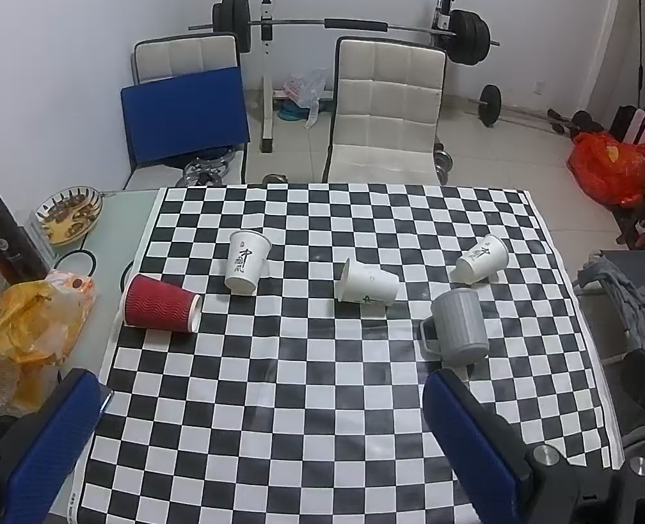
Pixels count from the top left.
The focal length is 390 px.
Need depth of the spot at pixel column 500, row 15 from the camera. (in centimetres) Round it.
207 cm
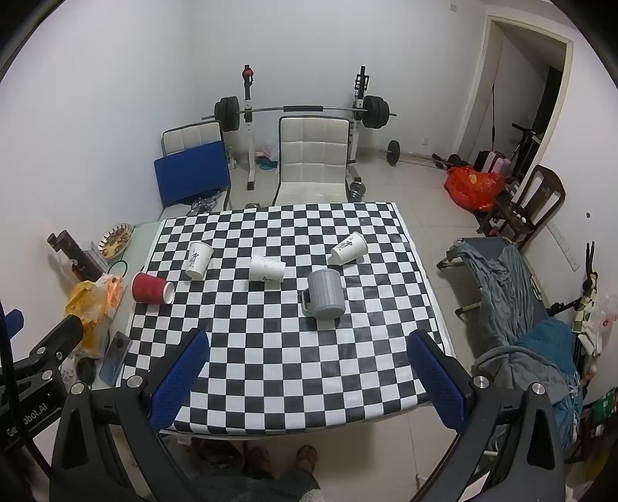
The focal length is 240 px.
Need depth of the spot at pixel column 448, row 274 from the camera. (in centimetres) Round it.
158 cm
